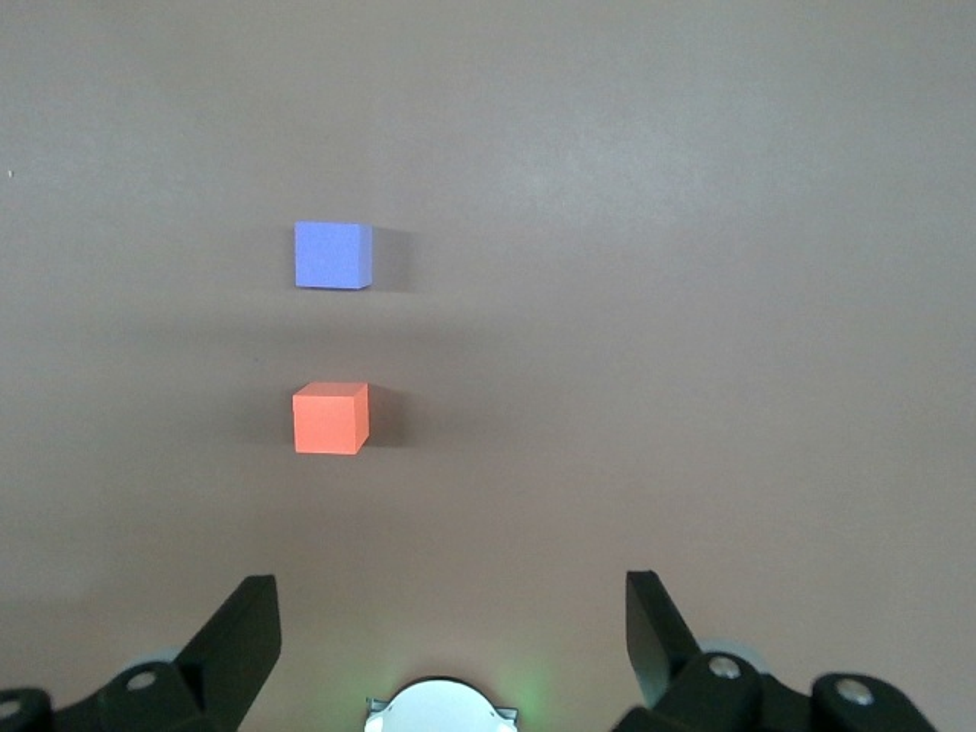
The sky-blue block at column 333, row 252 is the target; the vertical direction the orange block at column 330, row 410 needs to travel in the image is up.
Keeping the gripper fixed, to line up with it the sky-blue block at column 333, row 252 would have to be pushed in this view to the right.
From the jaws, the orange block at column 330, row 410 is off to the left as seen in the photo.
